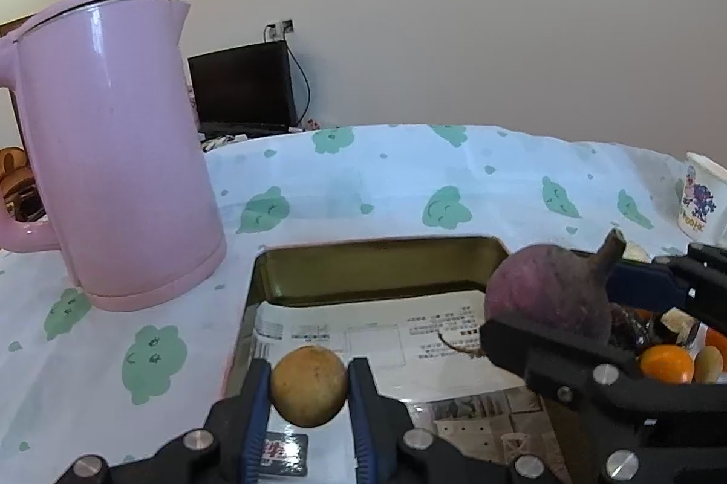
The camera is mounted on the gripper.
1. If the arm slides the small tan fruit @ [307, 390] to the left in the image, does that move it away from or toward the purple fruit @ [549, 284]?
Away from
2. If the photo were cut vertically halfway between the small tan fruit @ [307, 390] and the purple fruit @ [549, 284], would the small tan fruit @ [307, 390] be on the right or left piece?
Left
